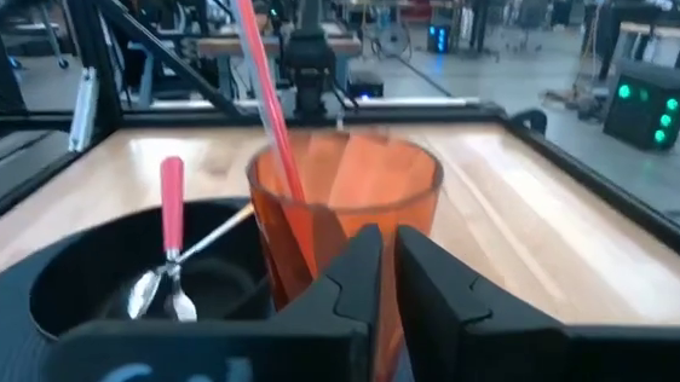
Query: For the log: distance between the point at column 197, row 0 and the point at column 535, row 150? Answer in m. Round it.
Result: 2.3 m
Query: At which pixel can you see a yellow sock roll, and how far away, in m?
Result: no yellow sock roll visible
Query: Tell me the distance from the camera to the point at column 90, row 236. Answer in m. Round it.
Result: 0.3 m
